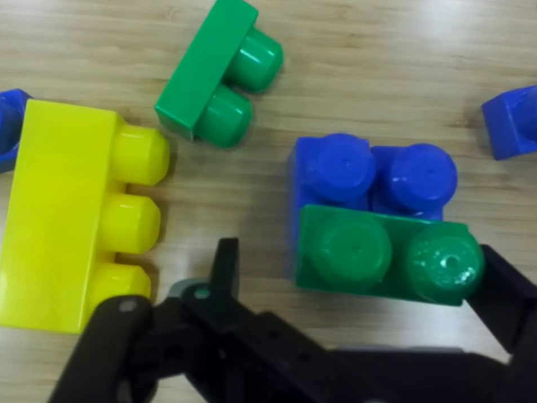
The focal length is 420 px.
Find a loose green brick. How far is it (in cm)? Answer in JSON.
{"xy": [211, 73], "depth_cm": 18.0}
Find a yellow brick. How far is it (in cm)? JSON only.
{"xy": [58, 221], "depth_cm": 17.3}
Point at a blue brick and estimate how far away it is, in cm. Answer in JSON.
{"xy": [342, 169], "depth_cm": 15.2}
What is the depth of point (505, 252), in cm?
21.7
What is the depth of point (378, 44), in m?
0.219
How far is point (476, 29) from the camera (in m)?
0.223
